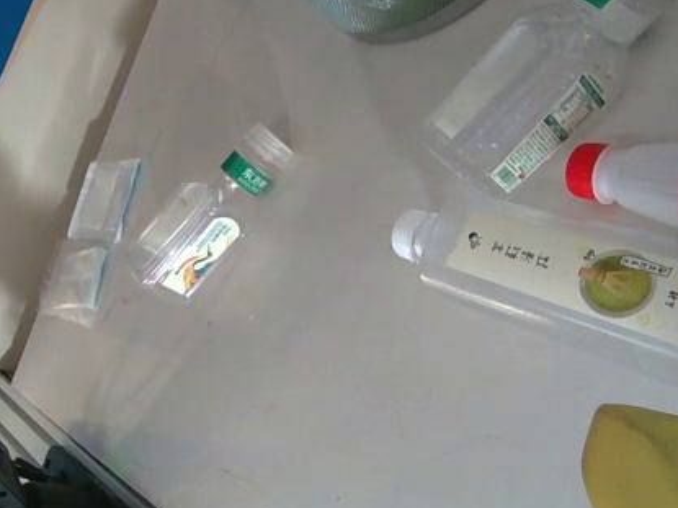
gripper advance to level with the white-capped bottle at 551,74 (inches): 10.5
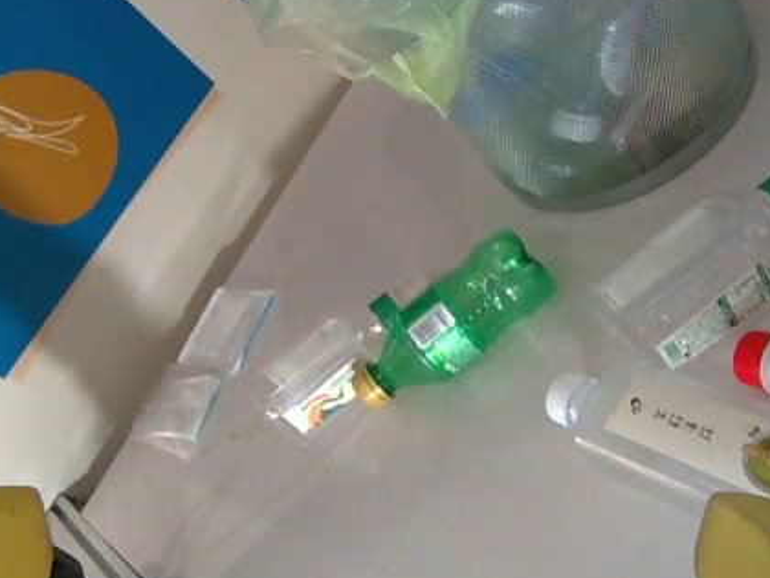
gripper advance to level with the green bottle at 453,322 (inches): 13.9
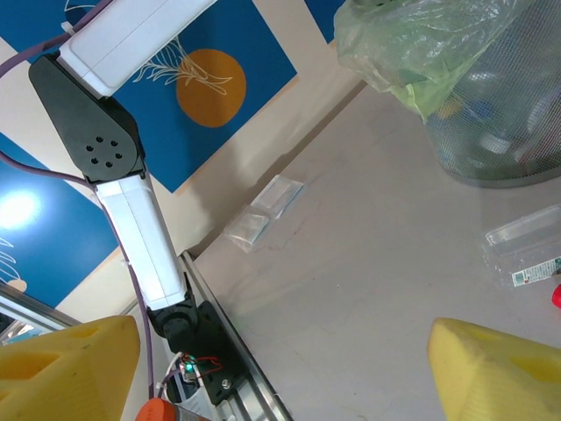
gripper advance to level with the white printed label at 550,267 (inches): 8.4
